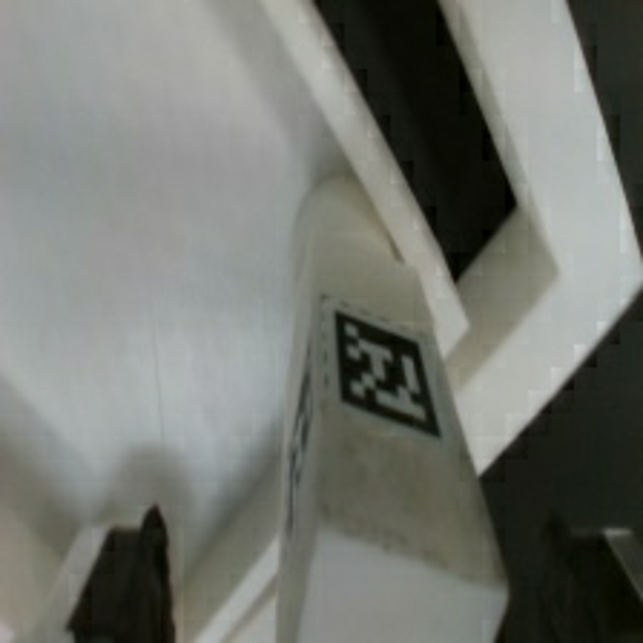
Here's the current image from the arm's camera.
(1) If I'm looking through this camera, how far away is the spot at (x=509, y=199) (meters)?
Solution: About 0.156m.
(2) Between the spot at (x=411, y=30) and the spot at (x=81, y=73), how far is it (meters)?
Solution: About 0.100m.
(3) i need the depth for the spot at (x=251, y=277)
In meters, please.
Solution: About 0.158m.
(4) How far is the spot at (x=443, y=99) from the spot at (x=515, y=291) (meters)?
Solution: About 0.041m.
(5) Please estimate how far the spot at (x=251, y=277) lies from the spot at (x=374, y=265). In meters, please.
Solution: About 0.052m.
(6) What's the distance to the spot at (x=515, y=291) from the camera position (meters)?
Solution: About 0.142m.
